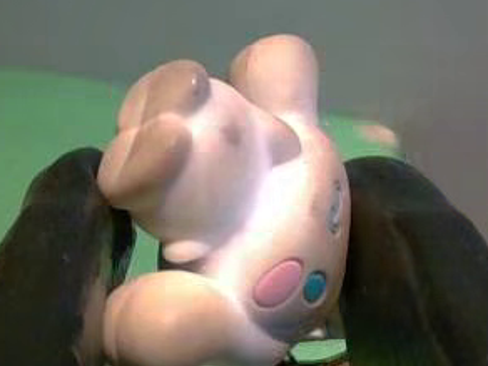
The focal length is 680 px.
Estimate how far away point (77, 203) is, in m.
0.078
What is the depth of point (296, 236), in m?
0.075
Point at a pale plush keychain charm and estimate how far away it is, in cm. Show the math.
Location: (226, 211)
Opposite edges: (125, 210), (350, 203)
Size in pixels = √((350 − 125)² + (210 − 203)²) = 225 px
Physical size ≈ 2.7 cm
Distance = focal length × physical size ÷ size in pixels = 680 × 2.7 ÷ 225 = 8.2 cm
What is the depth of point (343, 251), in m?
0.081
